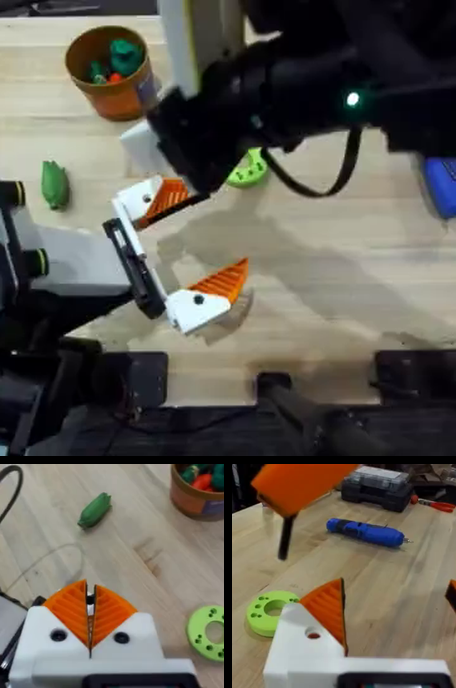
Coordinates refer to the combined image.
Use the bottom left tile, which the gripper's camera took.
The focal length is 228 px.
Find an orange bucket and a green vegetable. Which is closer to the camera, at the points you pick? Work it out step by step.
Orange bucket: at (208, 494), depth ~ 36.9 cm
Green vegetable: at (94, 510), depth ~ 47.7 cm
Depths: 36.9 < 47.7
Closer to the camera: orange bucket
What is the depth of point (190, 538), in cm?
45.1
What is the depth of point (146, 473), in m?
0.514
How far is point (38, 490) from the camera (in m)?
0.563
